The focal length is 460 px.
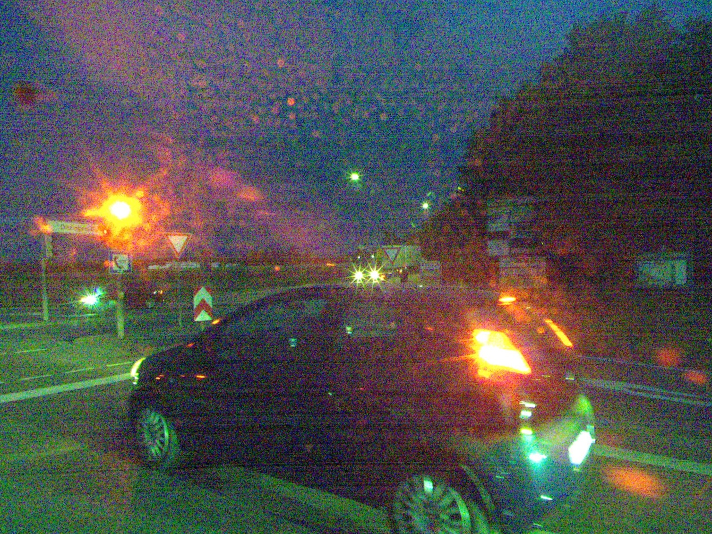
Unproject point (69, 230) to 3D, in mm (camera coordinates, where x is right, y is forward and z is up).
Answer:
(-11299, 19005, 1371)

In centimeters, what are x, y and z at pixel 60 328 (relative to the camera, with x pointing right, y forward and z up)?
(-995, 1612, -201)

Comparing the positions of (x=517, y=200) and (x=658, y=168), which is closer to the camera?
(x=658, y=168)

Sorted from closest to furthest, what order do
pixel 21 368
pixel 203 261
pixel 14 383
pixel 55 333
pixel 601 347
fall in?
pixel 14 383, pixel 21 368, pixel 601 347, pixel 55 333, pixel 203 261

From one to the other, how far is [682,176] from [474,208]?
9.99 m

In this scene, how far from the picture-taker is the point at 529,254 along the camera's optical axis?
85.8 ft

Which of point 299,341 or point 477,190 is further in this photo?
point 477,190

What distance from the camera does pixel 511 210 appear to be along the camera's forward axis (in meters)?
25.3

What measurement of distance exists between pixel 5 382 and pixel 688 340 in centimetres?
1354

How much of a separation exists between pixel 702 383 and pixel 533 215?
19.0m

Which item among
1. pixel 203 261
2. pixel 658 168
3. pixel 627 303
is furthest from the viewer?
pixel 203 261

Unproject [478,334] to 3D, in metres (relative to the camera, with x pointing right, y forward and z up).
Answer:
(0.67, 2.47, -0.35)

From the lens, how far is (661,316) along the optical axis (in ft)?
55.6

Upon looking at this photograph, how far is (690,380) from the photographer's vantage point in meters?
6.89

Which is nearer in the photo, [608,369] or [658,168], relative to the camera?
[608,369]

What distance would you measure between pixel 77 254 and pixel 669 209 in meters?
20.4

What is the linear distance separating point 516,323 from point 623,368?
257 inches

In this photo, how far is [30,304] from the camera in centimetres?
2994

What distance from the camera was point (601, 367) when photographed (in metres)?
7.87

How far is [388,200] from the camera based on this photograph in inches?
1187

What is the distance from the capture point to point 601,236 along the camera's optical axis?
18.4 metres

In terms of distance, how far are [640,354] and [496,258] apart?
18.9 meters

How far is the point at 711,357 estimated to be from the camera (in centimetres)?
821
